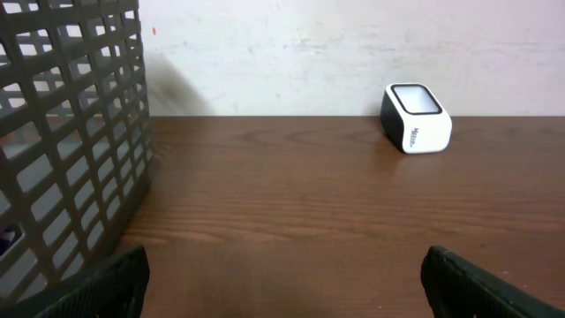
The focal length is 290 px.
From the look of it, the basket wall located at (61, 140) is 20 cm from the camera.
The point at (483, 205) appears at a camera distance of 38 cm.
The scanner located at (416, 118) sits 47 cm from the camera.
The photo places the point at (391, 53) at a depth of 57 cm.
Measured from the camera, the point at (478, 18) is 54 cm away.
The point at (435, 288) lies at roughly 9 cm from the camera.
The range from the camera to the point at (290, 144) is 51 cm.
